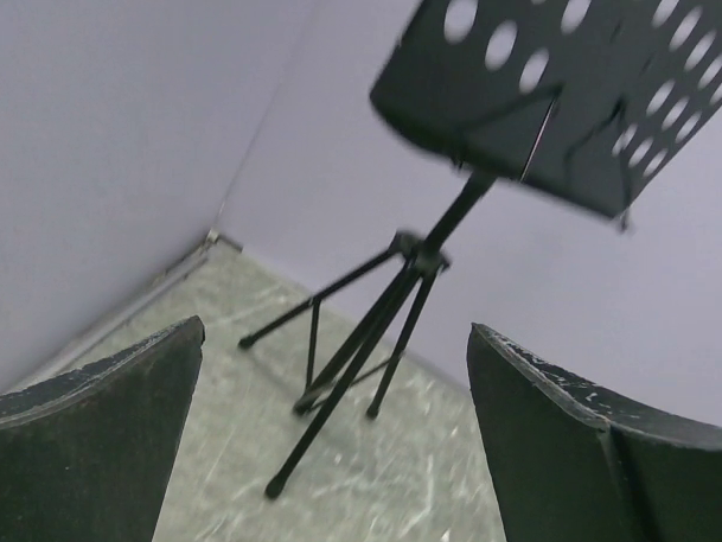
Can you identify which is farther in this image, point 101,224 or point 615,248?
point 615,248

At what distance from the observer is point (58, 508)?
0.076 m

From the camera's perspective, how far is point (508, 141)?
321mm

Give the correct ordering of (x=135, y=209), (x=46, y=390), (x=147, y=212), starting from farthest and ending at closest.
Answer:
(x=147, y=212), (x=135, y=209), (x=46, y=390)

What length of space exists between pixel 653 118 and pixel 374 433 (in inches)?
20.57

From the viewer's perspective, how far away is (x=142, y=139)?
45.6 centimetres

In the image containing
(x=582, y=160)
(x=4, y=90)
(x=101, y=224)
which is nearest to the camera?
(x=4, y=90)

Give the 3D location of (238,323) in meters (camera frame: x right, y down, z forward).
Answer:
(-0.187, 0.080, 0.706)

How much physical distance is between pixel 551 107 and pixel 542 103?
11 mm

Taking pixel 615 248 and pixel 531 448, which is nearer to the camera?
pixel 531 448

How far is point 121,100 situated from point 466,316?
2.095 ft

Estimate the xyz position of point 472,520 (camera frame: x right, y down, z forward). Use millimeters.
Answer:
(159, 357, 659)

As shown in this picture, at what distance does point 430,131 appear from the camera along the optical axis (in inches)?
11.11

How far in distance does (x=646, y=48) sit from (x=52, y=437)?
1.445ft

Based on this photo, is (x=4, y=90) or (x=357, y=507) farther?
(x=357, y=507)

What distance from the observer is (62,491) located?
77 millimetres

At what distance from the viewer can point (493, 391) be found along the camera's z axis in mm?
121

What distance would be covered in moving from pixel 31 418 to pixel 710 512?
0.307ft

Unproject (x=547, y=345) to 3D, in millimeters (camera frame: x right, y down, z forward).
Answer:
(329, 132, 824)

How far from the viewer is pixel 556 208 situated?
2.384 ft

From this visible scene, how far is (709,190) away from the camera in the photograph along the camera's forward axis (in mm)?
663

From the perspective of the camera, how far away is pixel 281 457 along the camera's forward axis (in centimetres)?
57.0

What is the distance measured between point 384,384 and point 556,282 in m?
0.347
